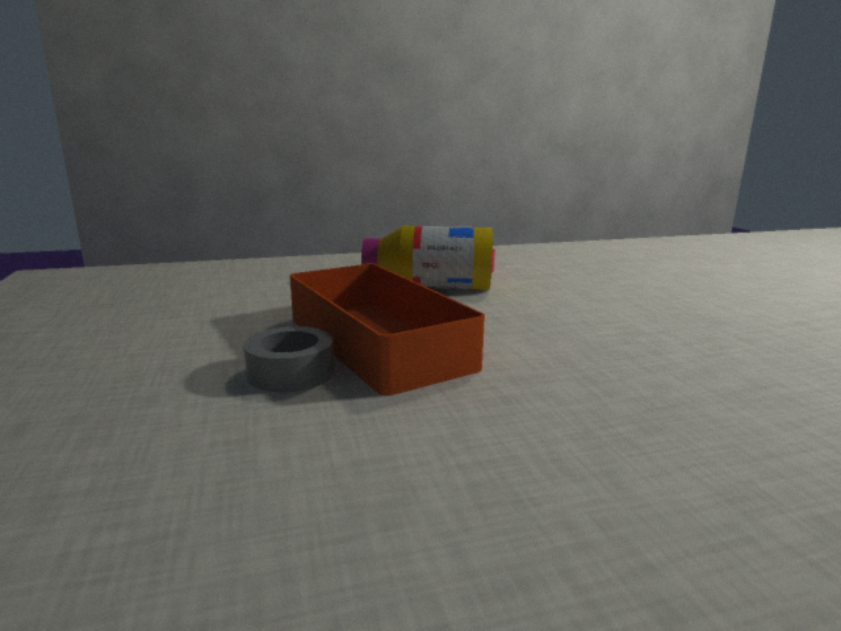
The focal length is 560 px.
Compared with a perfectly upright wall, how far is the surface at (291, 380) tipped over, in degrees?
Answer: 0 degrees
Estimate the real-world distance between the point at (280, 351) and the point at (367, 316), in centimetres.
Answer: 9 centimeters
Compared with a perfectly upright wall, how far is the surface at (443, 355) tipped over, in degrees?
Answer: 0 degrees
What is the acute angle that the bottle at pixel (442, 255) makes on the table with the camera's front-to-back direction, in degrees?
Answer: 86 degrees
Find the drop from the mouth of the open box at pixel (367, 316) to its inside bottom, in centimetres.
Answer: 3 centimeters
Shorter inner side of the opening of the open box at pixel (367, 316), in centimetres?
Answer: 6 centimeters
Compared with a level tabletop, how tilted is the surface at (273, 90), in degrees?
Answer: 90 degrees
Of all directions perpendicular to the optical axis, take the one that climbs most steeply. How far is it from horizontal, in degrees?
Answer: 71 degrees
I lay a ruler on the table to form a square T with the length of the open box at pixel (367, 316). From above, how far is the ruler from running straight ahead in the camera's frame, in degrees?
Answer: 59 degrees
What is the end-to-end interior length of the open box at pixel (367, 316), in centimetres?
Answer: 14 centimeters
